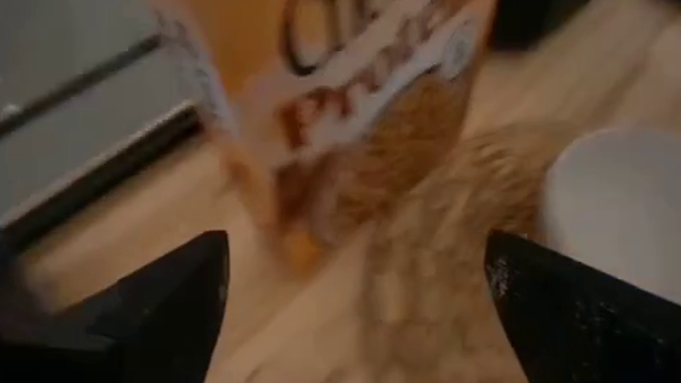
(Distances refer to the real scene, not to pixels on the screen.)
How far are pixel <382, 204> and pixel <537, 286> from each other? 29.8 cm
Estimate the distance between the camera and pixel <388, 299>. 36.3 cm
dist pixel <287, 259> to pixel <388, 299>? 8.5 cm
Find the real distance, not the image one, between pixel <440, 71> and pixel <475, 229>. 15.1 cm
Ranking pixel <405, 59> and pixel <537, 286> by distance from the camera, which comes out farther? Pixel <405, 59>
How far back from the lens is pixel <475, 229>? 39.4 cm
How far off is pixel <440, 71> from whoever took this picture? 30.3 cm
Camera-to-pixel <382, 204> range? 38.6 cm
